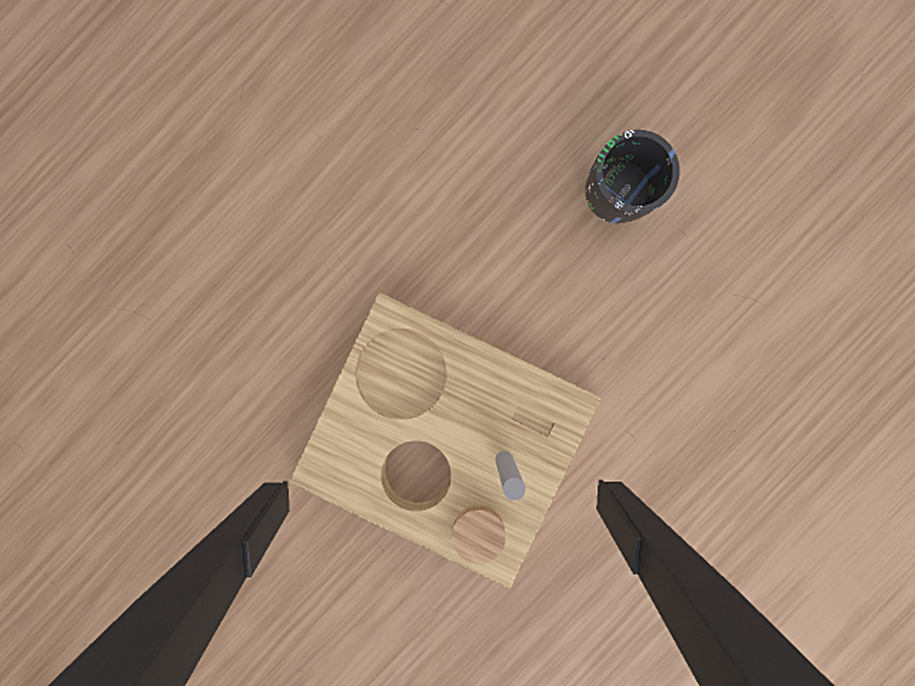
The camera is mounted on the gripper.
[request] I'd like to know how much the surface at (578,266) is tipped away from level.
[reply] Approx. 0 degrees.
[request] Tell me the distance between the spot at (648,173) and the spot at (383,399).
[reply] Approx. 19 centimetres.
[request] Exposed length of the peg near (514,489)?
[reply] Approx. 5 centimetres.
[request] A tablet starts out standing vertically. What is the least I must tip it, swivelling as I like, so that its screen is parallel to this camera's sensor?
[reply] Approx. 89 degrees.
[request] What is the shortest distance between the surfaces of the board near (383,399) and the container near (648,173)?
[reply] Approx. 9 centimetres.
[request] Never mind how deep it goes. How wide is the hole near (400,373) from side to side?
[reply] Approx. 5 centimetres.
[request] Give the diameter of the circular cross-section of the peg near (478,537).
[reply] Approx. 3 centimetres.
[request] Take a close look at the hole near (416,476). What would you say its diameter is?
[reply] Approx. 4 centimetres.
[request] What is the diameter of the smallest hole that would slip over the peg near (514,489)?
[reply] Approx. 1 centimetre.
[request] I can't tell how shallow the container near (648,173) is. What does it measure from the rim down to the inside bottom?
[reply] Approx. 3 centimetres.
